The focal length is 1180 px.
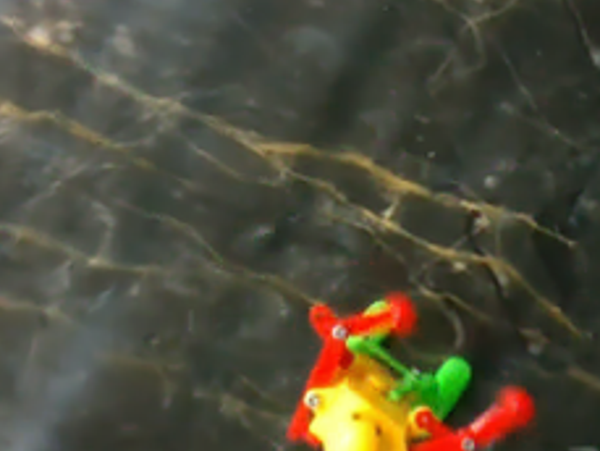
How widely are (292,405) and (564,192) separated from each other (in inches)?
4.31

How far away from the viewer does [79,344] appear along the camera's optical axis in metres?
0.393

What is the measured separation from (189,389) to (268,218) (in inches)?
2.37

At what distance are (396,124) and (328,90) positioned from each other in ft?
0.079

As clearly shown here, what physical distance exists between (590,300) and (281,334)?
98mm

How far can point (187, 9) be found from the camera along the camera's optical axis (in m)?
0.378

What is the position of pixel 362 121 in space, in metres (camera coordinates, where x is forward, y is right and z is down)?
(0.371, 0.020, -0.033)

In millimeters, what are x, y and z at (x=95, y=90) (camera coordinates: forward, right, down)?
(386, -66, -44)

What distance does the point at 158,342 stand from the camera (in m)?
0.388

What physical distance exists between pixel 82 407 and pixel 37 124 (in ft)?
0.303

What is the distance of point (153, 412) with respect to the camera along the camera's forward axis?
39.1cm

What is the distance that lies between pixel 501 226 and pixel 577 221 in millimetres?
24

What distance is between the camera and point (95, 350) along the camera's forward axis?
1.287ft

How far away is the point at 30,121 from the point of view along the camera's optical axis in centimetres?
39.1

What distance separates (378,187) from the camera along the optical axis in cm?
37.2

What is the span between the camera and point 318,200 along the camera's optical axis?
1.231 feet

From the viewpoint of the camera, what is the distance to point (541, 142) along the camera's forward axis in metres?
0.362

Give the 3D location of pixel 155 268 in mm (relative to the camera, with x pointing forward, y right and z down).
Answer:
(387, -46, 14)
